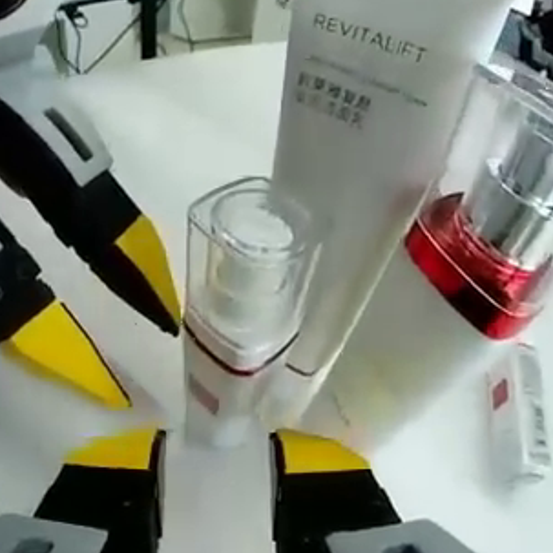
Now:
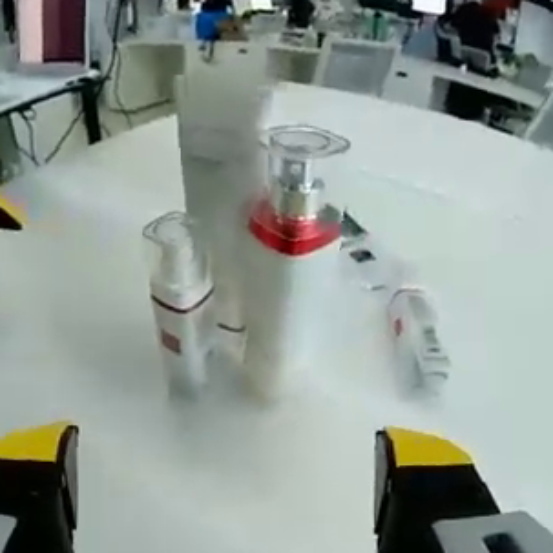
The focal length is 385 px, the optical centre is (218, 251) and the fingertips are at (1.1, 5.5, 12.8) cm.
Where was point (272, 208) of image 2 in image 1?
[464, 221]
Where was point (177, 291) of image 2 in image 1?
[239, 339]
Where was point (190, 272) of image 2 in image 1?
[271, 309]
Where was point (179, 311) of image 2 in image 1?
[234, 371]
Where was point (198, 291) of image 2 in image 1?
[273, 341]
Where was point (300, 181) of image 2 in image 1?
[539, 188]
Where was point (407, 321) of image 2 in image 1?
[515, 391]
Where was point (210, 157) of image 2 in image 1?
[352, 85]
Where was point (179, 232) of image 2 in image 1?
[271, 235]
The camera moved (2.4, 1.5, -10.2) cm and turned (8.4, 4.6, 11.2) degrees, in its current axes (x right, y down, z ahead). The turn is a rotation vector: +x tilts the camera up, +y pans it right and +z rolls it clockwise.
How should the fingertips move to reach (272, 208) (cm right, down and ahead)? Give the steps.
In image 1: (464, 221)
Lens distortion: too large to triangulate
Depth ≈ 17.9 cm
Right of the camera = (x − centre x) × depth ÷ focal length = (272 − 218) × 17.9 ÷ 385 = 2.5 cm
Down from the camera = (y − centre y) × depth ÷ focal length = (208 − 251) × 17.9 ÷ 385 = -2.0 cm
From the fingertips = (right, down, depth) − fingertips = (2.5, -2.0, 17.9) − (1.1, 5.5, 12.8) = (1.4, -7.5, 5.1) cm
If I closed now, would that point be between the fingertips? no
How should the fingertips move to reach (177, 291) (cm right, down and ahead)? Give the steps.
In image 1: (239, 339)
Lens distortion: small
Without the rotation = (239, 339) rotated by (-8.4, -4.6, -11.2) degrees = (232, 397)
Parallax in y = 397 − 291 = 106 px
Pixels from centre = 397 − 251 = 146 px
Depth = (focal length × move down − pixels from centre × move ahead) ÷ parallax = (385 × 1.5 − 146 × (-10.2)) ÷ 106 = (577.5 − (-1489.2)) ÷ 106 = 2066.7 ÷ 106 = 19.5 cm
Right of the camera = (x − centre x) × depth ÷ focal length = (177 − 218) × 19.5 ÷ 385 = -2.1 cm
Down from the camera = (y − centre y) × depth ÷ focal length = (291 − 251) × 19.5 ÷ 385 = 2.0 cm
From the fingertips = (right, down, depth) − fingertips = (-2.1, 2.0, 19.5) − (1.1, 5.5, 12.8) = (-3.2, -3.5, 6.7) cm
If I closed now, would that point be between the fingertips? no
